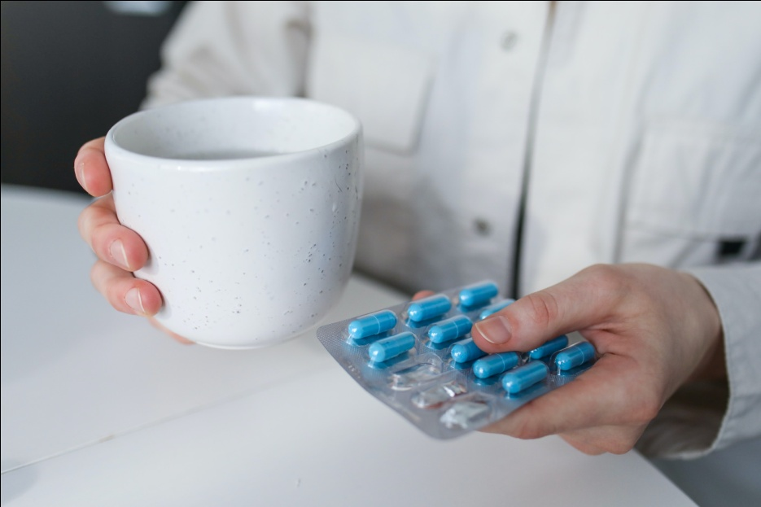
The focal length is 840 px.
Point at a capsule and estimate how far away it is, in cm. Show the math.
Position in the image: (372, 324)
Edge pixels: (349, 332), (395, 316)
Apparent size = √((395 - 349)² + (332 - 316)²) = 49 px
Real size ≈ 1.8 cm
Distance from the camera = focal length · real size / apparent size = 840 · 1.8 / 49 = 30.9 cm
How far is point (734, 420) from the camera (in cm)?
36.0
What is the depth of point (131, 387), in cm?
36.4
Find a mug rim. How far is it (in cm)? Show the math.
Position in the image: (236, 161)
Edge pixels: (104, 144), (360, 129)
Apparent size = √((360 - 104)² + (144 - 129)²) = 256 px
Real size ≈ 8.5 cm
Distance from the camera = focal length · real size / apparent size = 840 · 8.5 / 256 = 27.9 cm
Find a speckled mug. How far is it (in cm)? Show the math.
Position in the image: (240, 211)
Edge pixels: (181, 104), (306, 329)
Apparent size = √((306 - 181)² + (329 - 104)²) = 257 px
Real size ≈ 9.0 cm
Distance from the camera = focal length · real size / apparent size = 840 · 9.0 / 257 = 29.4 cm
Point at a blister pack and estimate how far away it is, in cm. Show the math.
Position in the image: (447, 361)
Edge pixels: (322, 344), (586, 369)
Apparent size = √((586 - 322)² + (369 - 344)²) = 265 px
Real size ≈ 9.3 cm
Distance from the camera = focal length · real size / apparent size = 840 · 9.3 / 265 = 29.5 cm
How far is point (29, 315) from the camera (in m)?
0.405
